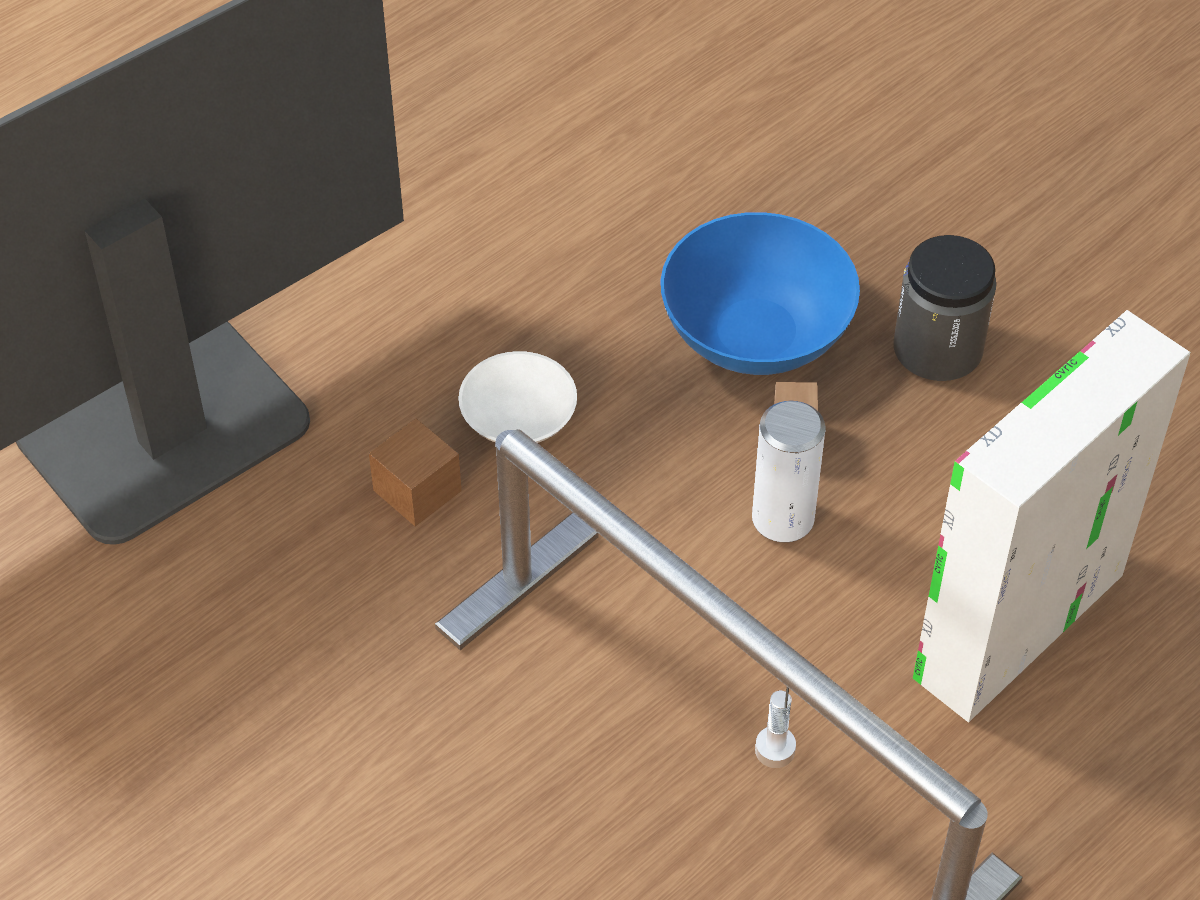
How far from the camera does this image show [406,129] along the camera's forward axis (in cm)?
232.4

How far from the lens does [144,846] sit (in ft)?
6.08

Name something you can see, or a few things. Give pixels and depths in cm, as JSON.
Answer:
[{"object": "cube", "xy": [415, 472], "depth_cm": 200.5}, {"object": "monitor", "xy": [181, 246], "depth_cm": 195.4}]

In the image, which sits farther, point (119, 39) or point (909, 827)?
point (119, 39)

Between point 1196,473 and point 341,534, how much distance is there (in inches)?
29.05

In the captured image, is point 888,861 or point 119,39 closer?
point 888,861

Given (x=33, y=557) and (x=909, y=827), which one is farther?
(x=33, y=557)

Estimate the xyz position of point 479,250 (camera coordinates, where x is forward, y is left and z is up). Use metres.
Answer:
(2.229, 0.112, 0.186)

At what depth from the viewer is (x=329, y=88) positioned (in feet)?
6.39

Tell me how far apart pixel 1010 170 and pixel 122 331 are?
87.3 centimetres

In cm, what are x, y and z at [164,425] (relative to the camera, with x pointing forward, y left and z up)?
(204.7, 37.2, 2.1)

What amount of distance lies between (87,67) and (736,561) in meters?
0.86

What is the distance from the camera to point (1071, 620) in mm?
1969

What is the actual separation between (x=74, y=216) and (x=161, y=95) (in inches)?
4.62

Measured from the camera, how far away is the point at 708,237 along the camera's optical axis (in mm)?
2171

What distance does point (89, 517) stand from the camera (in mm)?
2031

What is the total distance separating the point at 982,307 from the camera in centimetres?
206.1

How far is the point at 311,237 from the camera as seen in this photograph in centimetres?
205.6
